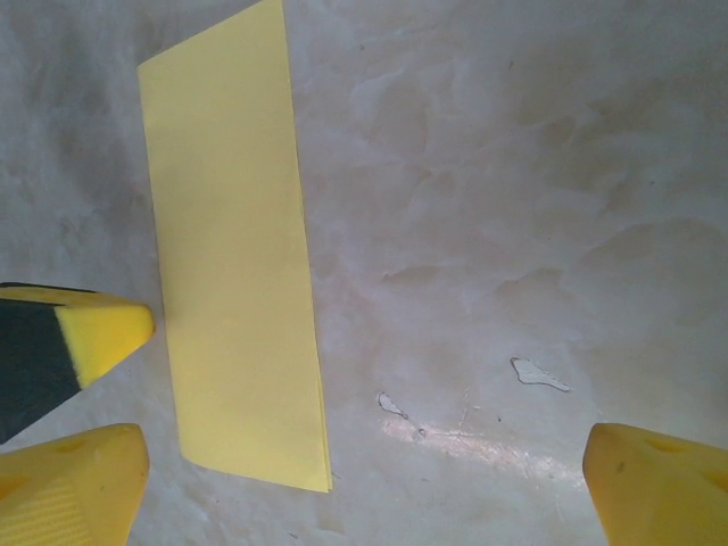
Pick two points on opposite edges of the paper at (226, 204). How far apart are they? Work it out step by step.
True size ≈ 20.1 cm
Edge pixels: (209, 30), (255, 478)
Size in pixels = √((255 − 209)² + (478 − 30)²) = 450 px
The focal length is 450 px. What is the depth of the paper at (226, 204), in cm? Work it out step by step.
Depth = focal length × true size / size in pixels = 450 × 20.1 / 450 = 20.1 cm
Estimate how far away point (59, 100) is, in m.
0.279
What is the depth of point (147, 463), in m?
0.094
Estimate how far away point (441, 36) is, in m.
0.135
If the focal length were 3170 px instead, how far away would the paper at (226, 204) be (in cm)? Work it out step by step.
Depth = focal length × true size / size in pixels = 3170 × 20.1 / 450 = 141.6 cm
